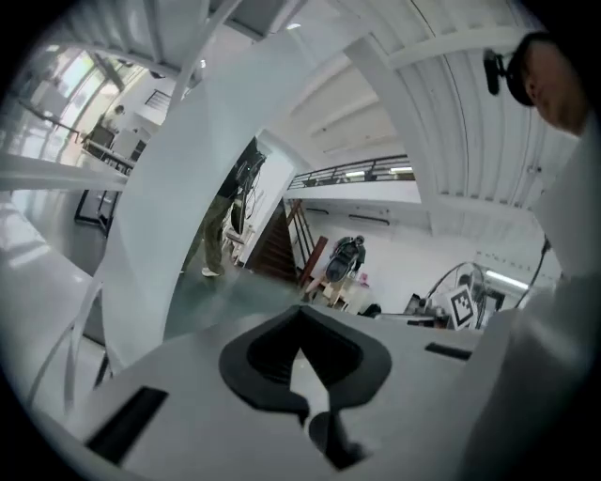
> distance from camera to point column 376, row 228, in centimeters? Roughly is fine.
That's 369 centimeters.
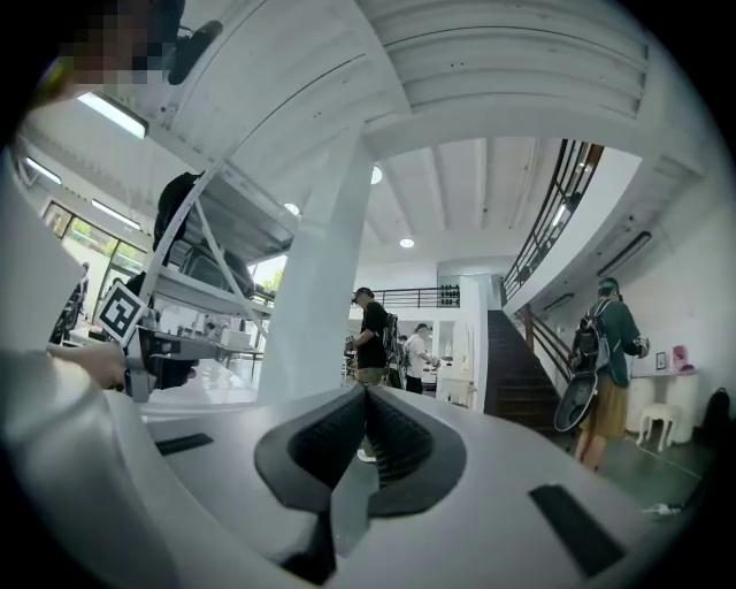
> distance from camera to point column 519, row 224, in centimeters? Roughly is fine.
That's 517 centimeters.
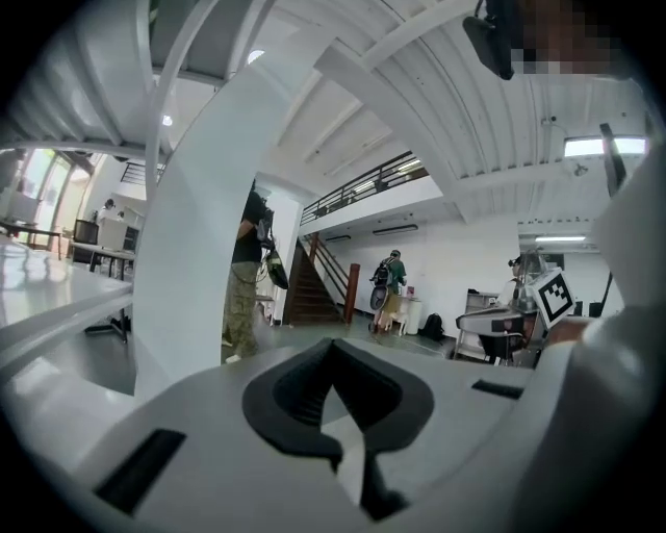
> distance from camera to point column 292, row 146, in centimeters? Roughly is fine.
That's 566 centimeters.
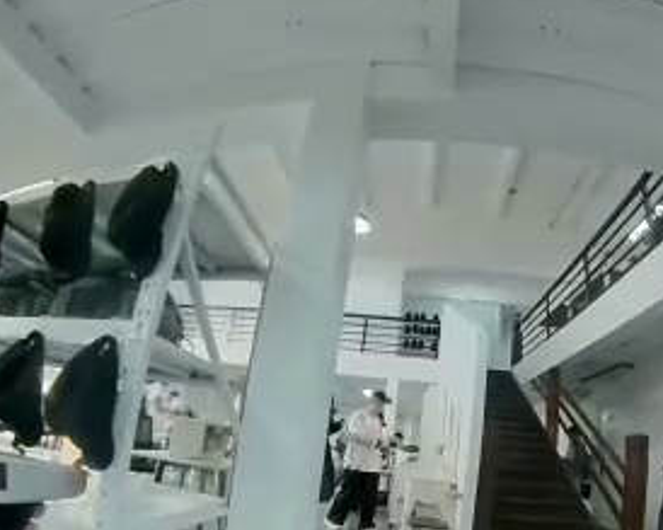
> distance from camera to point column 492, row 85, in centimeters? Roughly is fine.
That's 149 centimeters.
